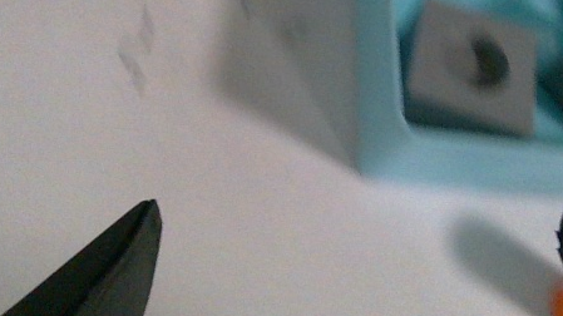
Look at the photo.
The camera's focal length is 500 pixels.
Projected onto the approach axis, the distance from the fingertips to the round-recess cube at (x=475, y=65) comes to 25.6 centimeters.
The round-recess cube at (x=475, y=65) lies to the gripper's right.
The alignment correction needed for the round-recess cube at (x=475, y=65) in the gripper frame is 11.8 centimeters right and 9.4 centimeters down.
